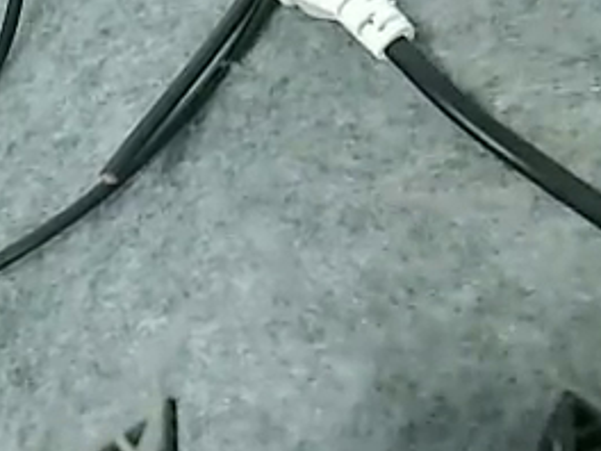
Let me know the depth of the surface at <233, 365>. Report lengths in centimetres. 19.5 cm
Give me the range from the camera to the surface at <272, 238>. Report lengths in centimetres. 20.5 cm
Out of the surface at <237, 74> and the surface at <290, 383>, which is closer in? the surface at <290, 383>
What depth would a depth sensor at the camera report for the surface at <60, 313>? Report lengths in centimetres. 21.5 cm
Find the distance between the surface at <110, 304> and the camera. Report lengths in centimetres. 21.2 cm
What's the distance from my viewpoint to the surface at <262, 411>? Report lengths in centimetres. 18.9 cm
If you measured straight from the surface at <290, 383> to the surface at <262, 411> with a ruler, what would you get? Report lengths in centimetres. 0.7 cm
